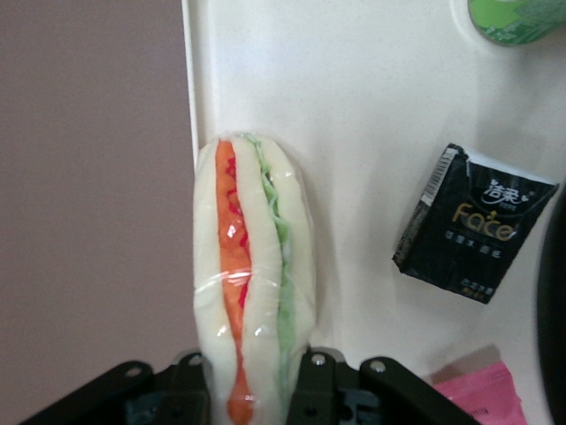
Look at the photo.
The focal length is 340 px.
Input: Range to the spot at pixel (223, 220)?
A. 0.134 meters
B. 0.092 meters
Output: A
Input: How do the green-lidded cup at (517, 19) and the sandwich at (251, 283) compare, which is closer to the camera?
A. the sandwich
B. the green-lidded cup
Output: A
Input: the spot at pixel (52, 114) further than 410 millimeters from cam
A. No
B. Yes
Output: A
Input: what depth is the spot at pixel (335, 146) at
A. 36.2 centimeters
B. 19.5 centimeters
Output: B
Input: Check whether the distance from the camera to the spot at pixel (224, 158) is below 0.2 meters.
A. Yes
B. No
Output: A
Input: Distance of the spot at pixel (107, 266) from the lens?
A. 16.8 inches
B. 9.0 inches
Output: B
